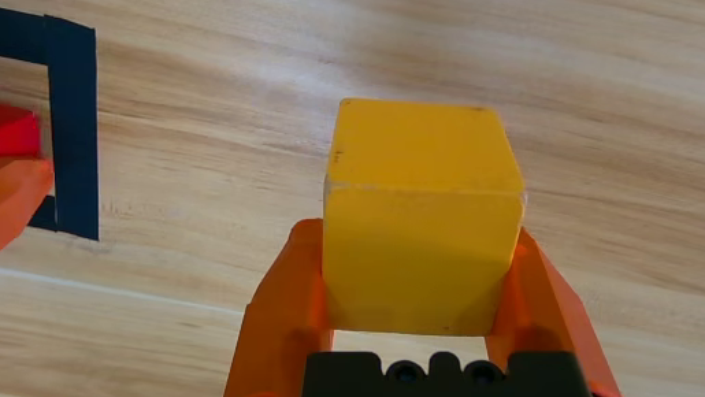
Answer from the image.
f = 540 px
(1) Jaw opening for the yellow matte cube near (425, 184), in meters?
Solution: 0.041 meters
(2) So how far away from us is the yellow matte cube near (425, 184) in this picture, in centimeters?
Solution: 11.0 centimeters
